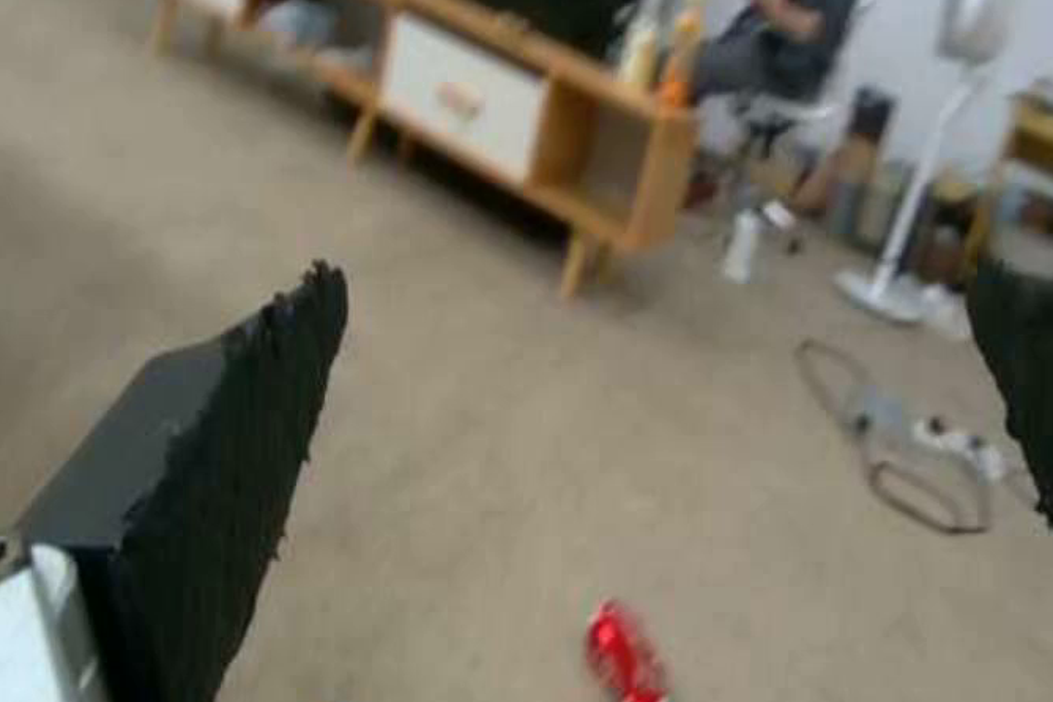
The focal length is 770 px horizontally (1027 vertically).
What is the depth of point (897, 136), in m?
4.222
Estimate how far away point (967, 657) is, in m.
1.196
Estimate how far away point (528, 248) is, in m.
2.026
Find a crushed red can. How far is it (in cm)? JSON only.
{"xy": [626, 671], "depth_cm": 83.3}
